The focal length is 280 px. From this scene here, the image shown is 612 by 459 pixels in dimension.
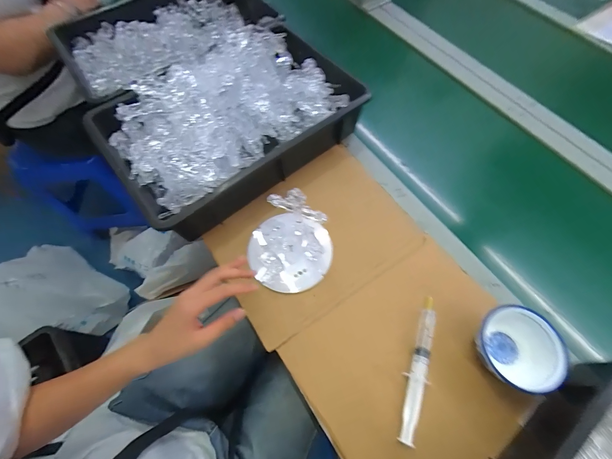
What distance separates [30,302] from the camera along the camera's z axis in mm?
944

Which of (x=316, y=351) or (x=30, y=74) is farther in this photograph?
(x=30, y=74)

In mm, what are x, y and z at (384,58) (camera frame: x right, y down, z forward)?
(315, -684, 1106)

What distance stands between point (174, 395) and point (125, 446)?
80 millimetres

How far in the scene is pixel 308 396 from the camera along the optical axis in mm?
363

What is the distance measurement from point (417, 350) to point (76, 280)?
1267mm

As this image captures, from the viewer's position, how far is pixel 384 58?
111.0cm

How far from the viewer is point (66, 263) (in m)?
1.160

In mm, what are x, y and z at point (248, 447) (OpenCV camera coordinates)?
(-87, 328, 414)

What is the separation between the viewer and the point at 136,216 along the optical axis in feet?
3.767

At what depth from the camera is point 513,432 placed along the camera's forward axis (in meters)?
0.340

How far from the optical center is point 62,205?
1.113 metres

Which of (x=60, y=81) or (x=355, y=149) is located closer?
(x=355, y=149)

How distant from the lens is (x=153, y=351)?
12.01 inches

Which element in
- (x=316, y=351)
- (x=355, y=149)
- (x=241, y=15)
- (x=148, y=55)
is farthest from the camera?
(x=241, y=15)

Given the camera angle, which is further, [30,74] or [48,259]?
[48,259]

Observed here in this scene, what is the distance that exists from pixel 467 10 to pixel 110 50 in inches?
39.94

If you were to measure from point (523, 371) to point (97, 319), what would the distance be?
1.323 m

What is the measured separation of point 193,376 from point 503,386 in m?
0.448

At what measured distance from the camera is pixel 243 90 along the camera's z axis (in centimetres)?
44.6

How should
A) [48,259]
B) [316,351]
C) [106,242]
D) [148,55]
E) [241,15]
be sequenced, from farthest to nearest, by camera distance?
1. [106,242]
2. [48,259]
3. [241,15]
4. [148,55]
5. [316,351]

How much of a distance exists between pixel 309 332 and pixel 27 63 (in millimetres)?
830

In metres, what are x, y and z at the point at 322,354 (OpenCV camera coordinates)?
(0.023, 0.172, 0.381)
